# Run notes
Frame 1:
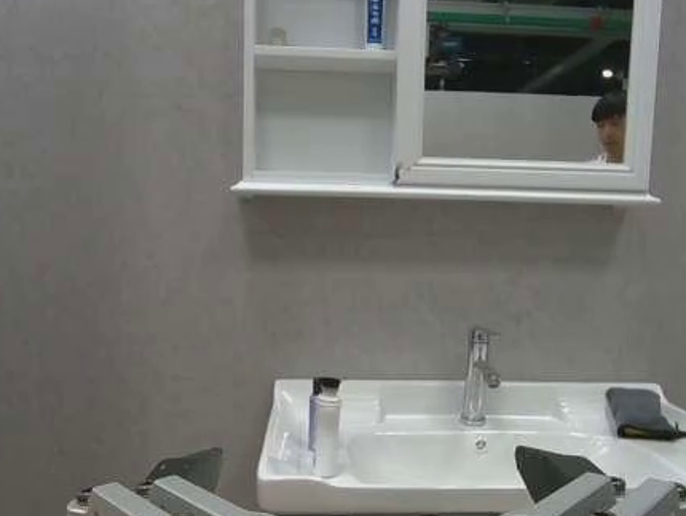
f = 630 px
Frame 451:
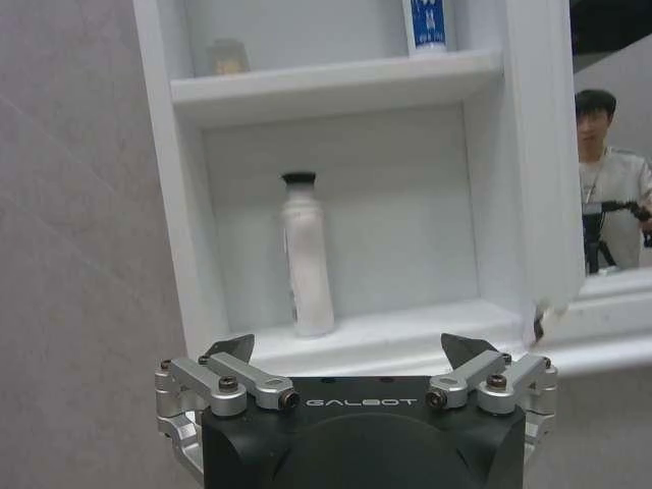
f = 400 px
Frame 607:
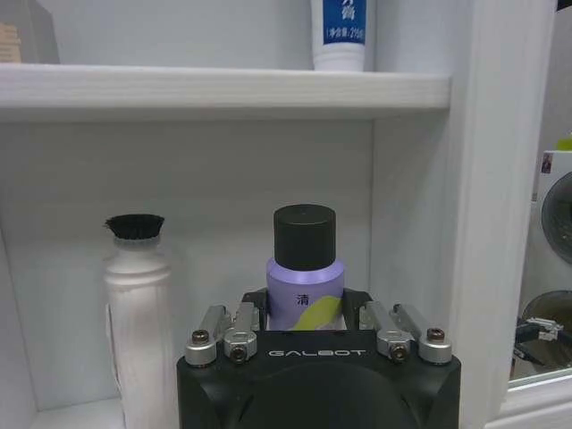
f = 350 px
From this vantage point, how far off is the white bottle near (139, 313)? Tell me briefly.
Approximately 0.20m.
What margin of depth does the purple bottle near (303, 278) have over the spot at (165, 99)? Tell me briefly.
I'd say 0.03m.
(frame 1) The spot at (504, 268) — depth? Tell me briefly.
Roughly 1.26m.
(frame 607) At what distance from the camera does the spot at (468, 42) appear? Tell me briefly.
0.17m.
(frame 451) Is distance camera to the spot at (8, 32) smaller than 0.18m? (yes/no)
No.
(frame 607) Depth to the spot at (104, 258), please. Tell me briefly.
I'd say 0.25m.
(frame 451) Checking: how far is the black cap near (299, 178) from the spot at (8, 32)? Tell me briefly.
About 0.32m, straight-line.
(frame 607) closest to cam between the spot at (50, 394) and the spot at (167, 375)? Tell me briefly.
The spot at (167, 375) sits closer.
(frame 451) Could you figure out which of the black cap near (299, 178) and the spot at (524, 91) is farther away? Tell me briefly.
I'd go with the black cap near (299, 178).
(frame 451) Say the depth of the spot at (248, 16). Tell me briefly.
About 0.38m from the camera.
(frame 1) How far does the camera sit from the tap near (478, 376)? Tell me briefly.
Maybe 1.18m.
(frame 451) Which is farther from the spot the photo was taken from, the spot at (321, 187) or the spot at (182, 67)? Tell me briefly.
The spot at (321, 187) is further away.
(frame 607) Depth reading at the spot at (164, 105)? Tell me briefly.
Close to 0.16m.
